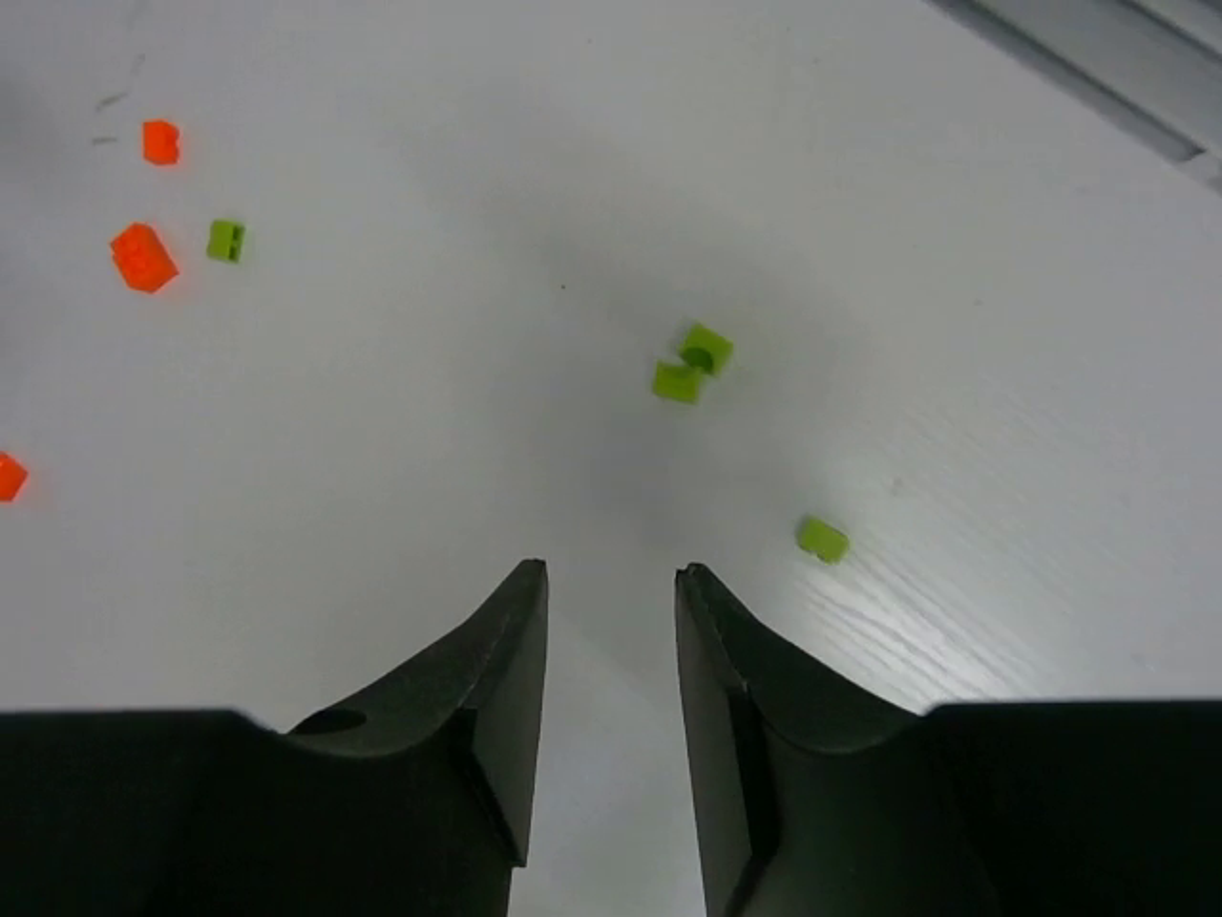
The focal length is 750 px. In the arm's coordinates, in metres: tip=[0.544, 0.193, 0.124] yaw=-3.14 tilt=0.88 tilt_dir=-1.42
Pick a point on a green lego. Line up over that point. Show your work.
Green lego: pixel (821, 539)
Where the gripper would land: (676, 529)
Gap right in the picture ≈ 0.053 m
Gap up in the picture ≈ -0.003 m
Picture right, in the arm's axes = (cos(yaw), sin(yaw)) = (cos(-3.14), sin(-3.14)) = (-1.000, -0.002)
Picture up, in the arm's axes = (-sin(yaw), cos(yaw)) = (0.002, -1.000)
Move = gap right × picture right + gap up × picture up = 0.053 × (-1.000, -0.002) + (-0.003) × (0.002, -1.000) = (-0.053, 0.003) m
Goal = tip + move = (0.544, 0.193) + (-0.053, 0.003) = (0.491, 0.196) m
Distance to move = √((-0.053)² + 0.003²) = 0.053 m
Already lined up (within 0.02 m)? 0.053 ≥ 0.02, so no
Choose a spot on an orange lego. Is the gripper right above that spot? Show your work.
Orange lego: pixel (138, 253)
Where the gripper would land: (676, 529)
Gap right in the picture ≈ -0.223 m
Gap up in the picture ≈ 0.113 m
Picture right, in the arm's axes = (cos(yaw), sin(yaw)) = (cos(-3.14), sin(-3.14)) = (-1.000, -0.002)
Picture up, in the arm's axes = (-sin(yaw), cos(yaw)) = (0.002, -1.000)
Move = gap right × picture right + gap up × picture up = -0.223 × (-1.000, -0.002) + 0.113 × (0.002, -1.000) = (0.223, -0.113) m
Goal = tip + move = (0.544, 0.193) + (0.223, -0.113) = (0.767, 0.080) m
Distance to move = √(0.223² + (-0.113)²) = 0.250 m
Lined up (within 0.02 m)? 0.250 ≥ 0.02, so no
